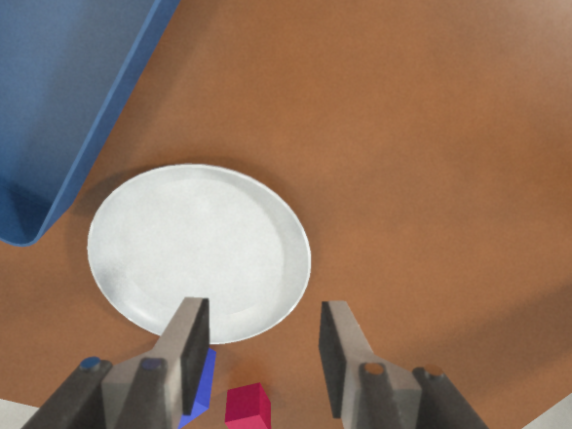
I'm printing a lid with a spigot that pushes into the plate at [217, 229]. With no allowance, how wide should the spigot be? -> 13 cm.
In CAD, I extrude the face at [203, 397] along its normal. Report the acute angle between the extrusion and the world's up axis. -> 90 degrees.
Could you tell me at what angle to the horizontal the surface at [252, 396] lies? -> 90 degrees.
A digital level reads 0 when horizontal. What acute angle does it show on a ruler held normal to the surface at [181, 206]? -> 90 degrees.
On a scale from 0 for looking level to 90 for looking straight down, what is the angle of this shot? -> 61 degrees.
